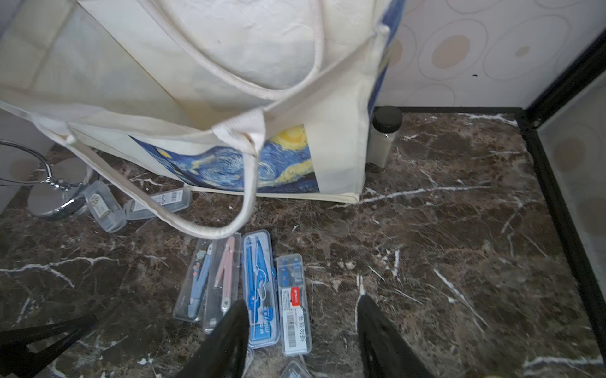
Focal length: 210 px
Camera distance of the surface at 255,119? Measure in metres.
Maybe 0.134 m.
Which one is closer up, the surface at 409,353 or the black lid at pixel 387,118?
That's the surface at 409,353.
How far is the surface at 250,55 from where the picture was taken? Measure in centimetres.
Roughly 28.6 cm from the viewpoint.
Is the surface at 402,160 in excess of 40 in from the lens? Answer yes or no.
No
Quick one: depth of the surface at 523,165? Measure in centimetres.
Looks like 36.9 cm.
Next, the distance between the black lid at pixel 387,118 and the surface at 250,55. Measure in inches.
That's roughly 8.4 in.
